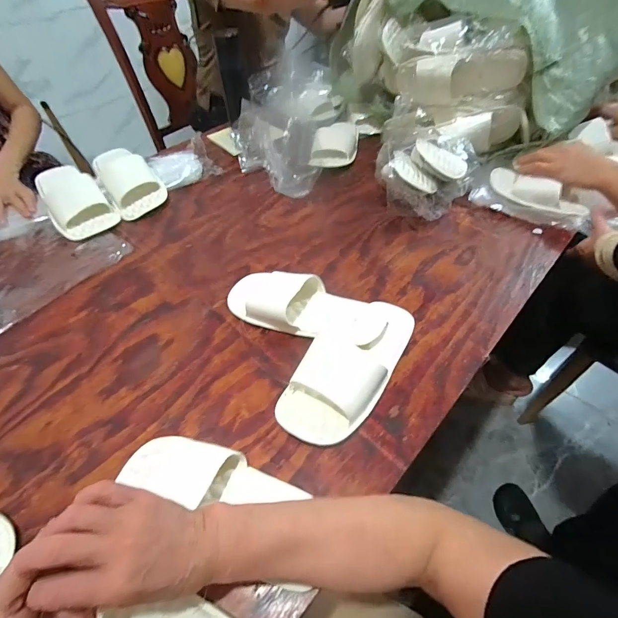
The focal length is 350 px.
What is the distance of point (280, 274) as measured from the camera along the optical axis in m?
0.539

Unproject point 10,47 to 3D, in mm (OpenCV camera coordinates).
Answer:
(-1308, -1145, 1551)

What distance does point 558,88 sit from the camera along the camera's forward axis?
0.677 m

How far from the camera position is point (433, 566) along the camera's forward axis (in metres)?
0.292

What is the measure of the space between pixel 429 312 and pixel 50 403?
0.524 metres

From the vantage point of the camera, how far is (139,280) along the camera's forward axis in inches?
23.78

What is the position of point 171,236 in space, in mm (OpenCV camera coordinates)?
(-264, -139, 682)

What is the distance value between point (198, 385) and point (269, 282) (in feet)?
0.577

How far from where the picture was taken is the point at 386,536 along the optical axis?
30.6 cm

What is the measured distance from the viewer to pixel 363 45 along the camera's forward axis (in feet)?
2.639

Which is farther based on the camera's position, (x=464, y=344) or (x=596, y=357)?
(x=596, y=357)

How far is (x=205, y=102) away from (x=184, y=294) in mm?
982

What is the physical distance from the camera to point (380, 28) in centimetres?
78.3

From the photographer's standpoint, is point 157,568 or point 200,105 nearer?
point 157,568

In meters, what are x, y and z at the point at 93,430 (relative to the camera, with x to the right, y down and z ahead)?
(-0.262, 0.147, 0.430)

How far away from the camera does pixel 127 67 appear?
131.6cm

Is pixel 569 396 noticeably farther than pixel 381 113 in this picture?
Yes

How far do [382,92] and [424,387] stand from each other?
780 mm

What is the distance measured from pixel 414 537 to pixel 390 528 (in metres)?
0.020

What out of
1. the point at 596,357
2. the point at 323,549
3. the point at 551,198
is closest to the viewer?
the point at 323,549

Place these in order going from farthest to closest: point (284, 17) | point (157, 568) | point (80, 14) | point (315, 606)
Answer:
1. point (80, 14)
2. point (284, 17)
3. point (315, 606)
4. point (157, 568)

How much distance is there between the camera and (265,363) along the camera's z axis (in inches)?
18.87

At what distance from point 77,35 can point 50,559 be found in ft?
8.037
